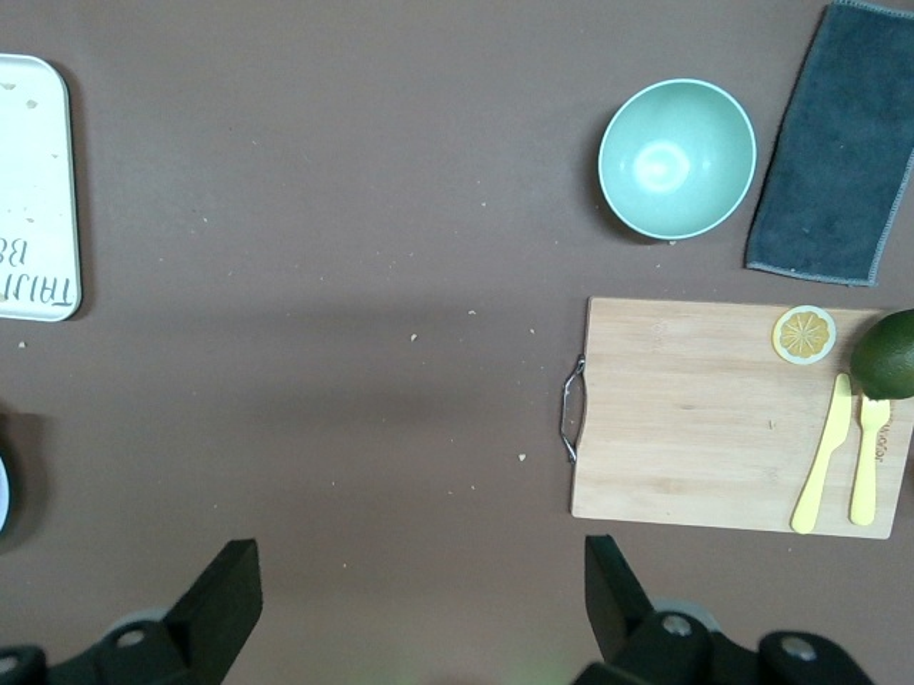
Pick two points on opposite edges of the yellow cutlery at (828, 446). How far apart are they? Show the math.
Actual span ≈ 16.3 cm
Endpoints: (801, 533), (849, 382)
Span in pixels = √((849 - 801)² + (533 - 382)²) = 158 px
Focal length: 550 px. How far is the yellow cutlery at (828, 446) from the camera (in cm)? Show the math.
Distance = focal length × actual span / span in pixels = 550 × 16.3 / 158 = 56.7 cm
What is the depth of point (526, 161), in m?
0.529
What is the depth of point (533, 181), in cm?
53.2
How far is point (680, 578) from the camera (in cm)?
59.6
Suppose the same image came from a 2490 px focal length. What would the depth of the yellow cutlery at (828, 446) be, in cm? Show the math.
Distance = focal length × actual span / span in pixels = 2490 × 16.3 / 158 = 256.9 cm
